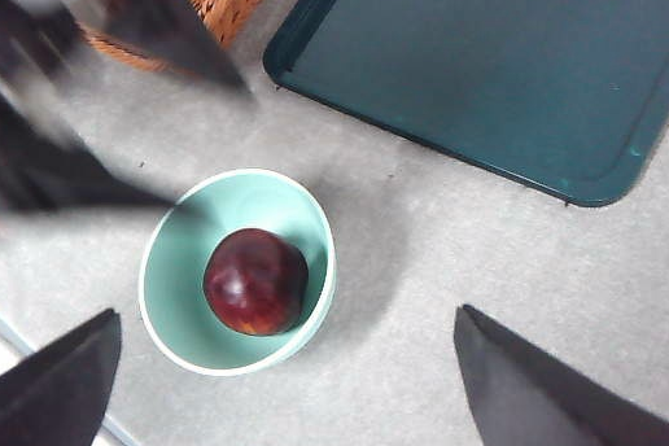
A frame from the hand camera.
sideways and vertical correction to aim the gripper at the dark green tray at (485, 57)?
Right by 130 mm, up by 11 mm.
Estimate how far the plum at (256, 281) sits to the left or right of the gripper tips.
Left by 18 mm.
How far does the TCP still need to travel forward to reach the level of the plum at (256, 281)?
Around 178 mm.
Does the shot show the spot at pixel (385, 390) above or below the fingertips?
Below.
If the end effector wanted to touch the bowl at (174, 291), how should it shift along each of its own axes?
Left by 74 mm, down by 130 mm, forward by 226 mm.
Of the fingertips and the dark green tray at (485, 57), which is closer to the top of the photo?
The dark green tray at (485, 57).
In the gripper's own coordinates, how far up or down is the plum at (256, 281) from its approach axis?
Down by 95 mm.
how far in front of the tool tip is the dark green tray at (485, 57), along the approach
Around 287 mm.
